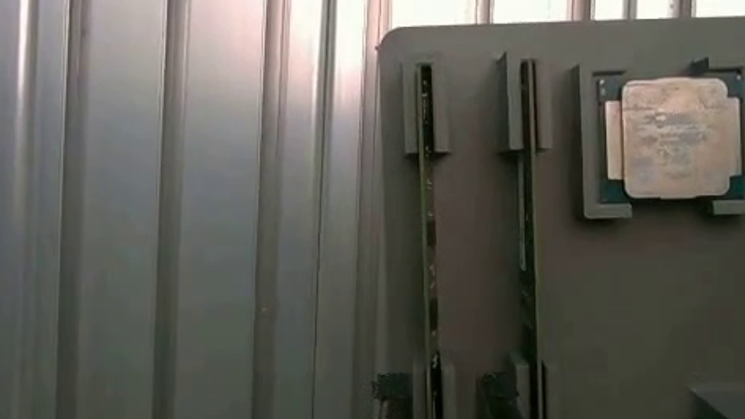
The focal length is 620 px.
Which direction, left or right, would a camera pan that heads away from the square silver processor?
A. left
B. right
A

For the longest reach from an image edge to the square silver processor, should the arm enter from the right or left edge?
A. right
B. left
B

